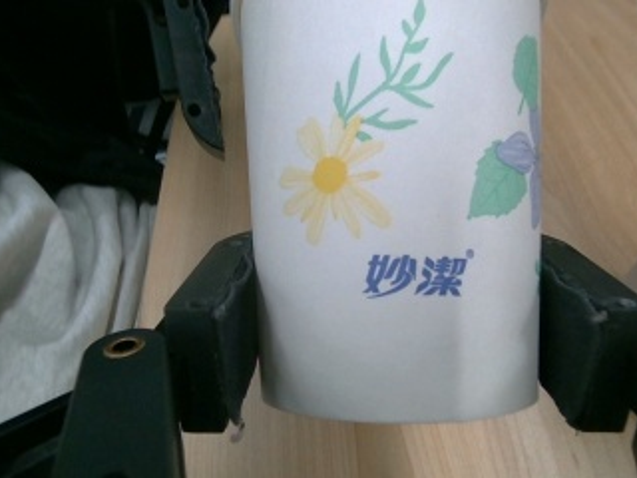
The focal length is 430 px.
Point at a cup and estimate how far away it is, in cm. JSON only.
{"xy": [391, 84], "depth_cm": 6.9}
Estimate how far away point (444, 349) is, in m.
0.072
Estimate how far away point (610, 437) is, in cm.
18.4
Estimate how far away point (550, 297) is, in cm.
8.0
